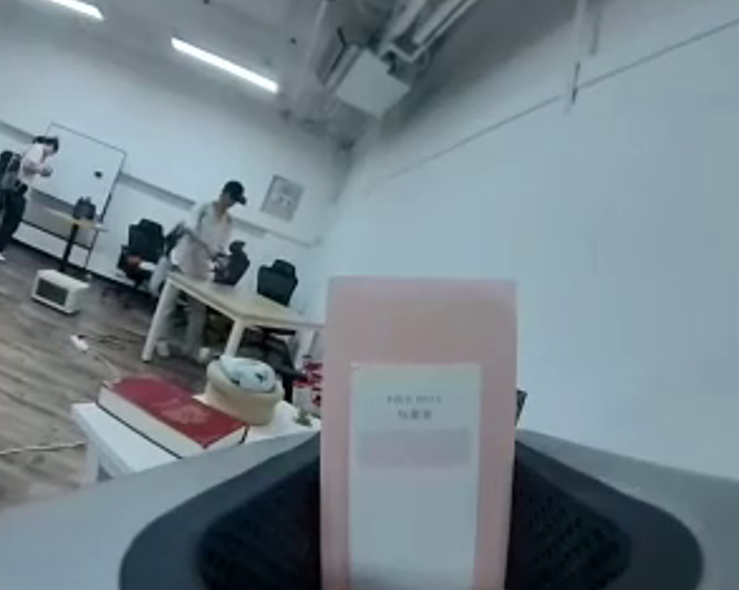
Input: What's the range from the camera to the point at (712, 81)? Use feet. No need to be exact. Number only.
Output: 2
Input: Tell me by how much the point at (160, 152) is farther from the camera than the point at (611, 155). Use feet. No need to be exact. Number only.
Output: 13
Input: How far is the point at (341, 177) from where the picture was taken? Use feet. No need to be exact. Number only.
Output: 20
Input: What distance is the point at (339, 49) from the camera at? Use feet. No need to be exact. Number only.
Output: 10
Input: Can you tell how far the point at (442, 258) is from the camera? Use feet. No need to be exact. Number only.
Output: 6
